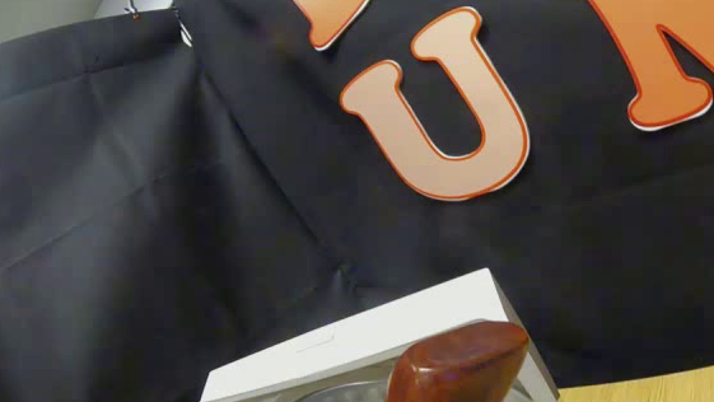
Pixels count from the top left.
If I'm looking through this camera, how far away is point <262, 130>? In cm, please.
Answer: 85.2
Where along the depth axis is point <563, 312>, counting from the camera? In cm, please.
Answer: 58.2
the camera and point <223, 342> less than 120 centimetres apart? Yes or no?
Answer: Yes
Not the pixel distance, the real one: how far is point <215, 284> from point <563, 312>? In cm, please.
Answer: 70.4
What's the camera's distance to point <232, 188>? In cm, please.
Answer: 92.2
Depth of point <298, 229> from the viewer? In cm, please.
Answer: 89.4
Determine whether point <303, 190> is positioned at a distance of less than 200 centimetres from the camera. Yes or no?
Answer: Yes
